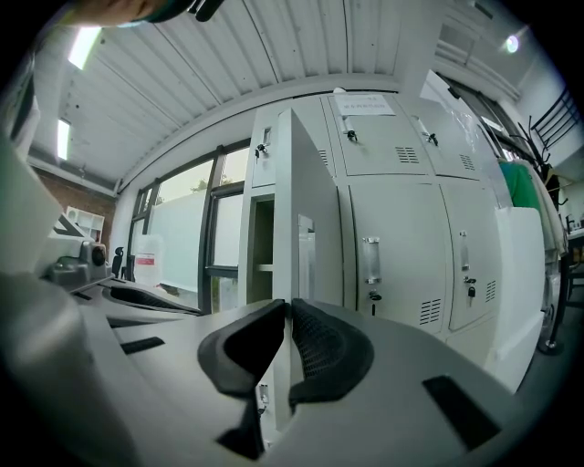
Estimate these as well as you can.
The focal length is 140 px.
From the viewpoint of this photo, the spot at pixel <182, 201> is 162.4cm away.
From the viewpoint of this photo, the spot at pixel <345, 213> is 33.9cm away.
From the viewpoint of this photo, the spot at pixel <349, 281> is 30.7cm away.
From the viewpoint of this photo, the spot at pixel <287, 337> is 10.5cm away.
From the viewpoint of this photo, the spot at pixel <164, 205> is 175.7cm away.
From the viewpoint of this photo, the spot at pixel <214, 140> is 147.1cm away.
